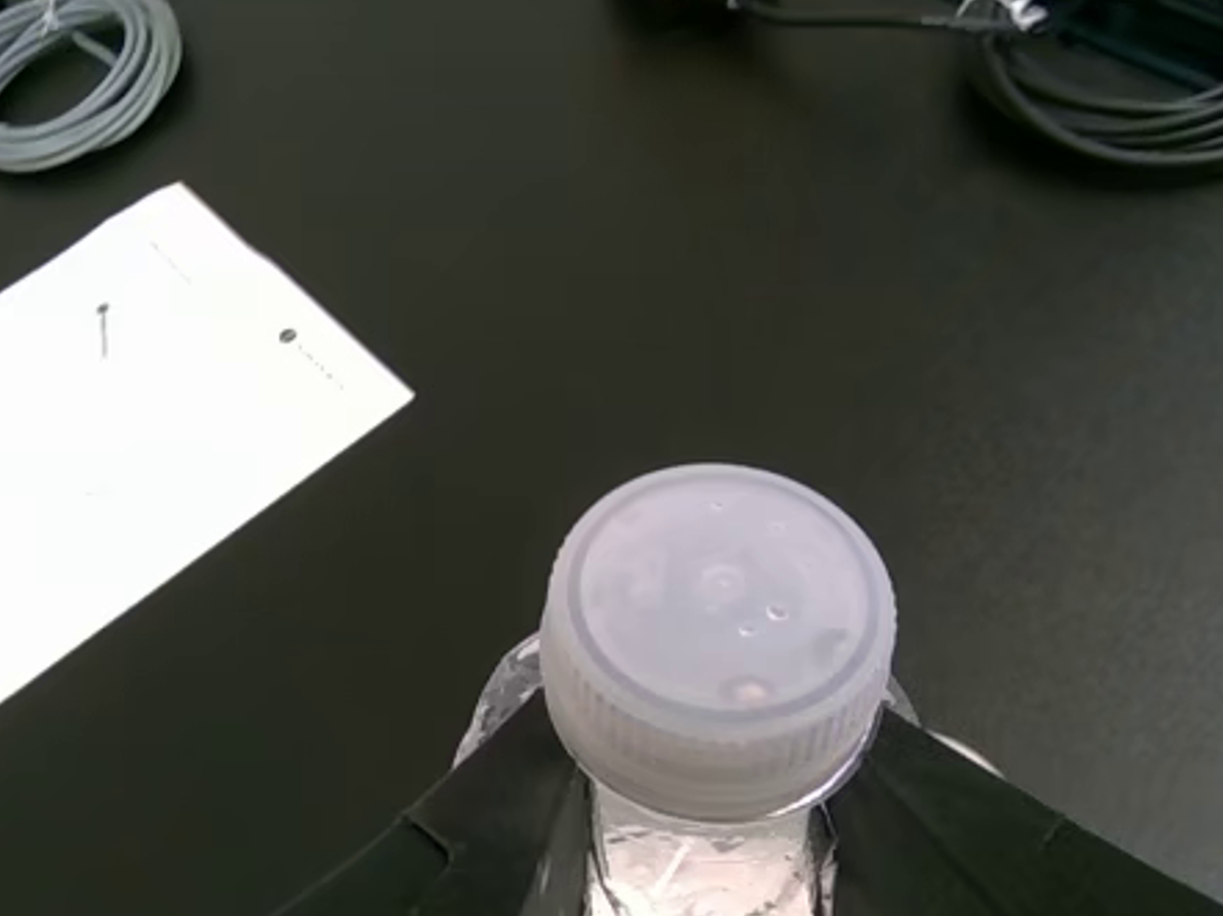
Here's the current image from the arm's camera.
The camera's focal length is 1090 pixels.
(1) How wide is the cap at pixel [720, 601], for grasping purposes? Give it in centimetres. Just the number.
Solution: 2.7
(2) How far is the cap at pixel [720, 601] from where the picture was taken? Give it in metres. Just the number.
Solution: 0.085
